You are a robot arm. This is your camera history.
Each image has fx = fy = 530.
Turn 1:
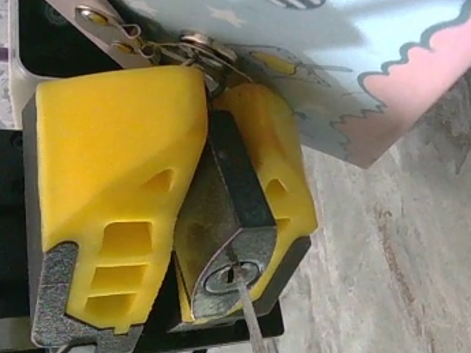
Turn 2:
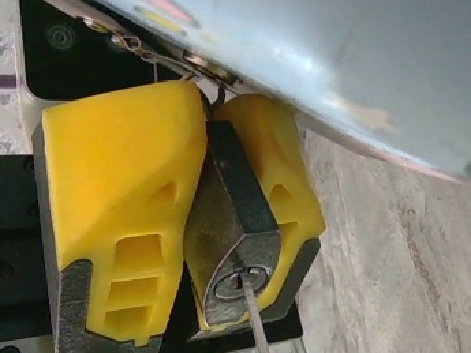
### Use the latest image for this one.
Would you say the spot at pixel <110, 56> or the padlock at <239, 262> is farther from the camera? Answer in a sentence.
The more distant is the spot at pixel <110, 56>.

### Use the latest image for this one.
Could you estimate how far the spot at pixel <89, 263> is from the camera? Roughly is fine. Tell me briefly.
Maybe 4in.

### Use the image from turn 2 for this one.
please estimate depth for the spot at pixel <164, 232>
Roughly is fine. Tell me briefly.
4in or so.

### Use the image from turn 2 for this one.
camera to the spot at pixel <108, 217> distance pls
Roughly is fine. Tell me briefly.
4in.

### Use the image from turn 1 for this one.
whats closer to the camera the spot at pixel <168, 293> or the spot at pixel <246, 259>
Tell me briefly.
Going with the spot at pixel <246, 259>.

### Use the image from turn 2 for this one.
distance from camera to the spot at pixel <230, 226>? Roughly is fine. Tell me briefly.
Maybe 4in.

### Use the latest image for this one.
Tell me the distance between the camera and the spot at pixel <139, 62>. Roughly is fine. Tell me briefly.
7in, roughly.

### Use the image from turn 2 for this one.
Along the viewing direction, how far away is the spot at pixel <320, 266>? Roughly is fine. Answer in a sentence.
It's 20in away.

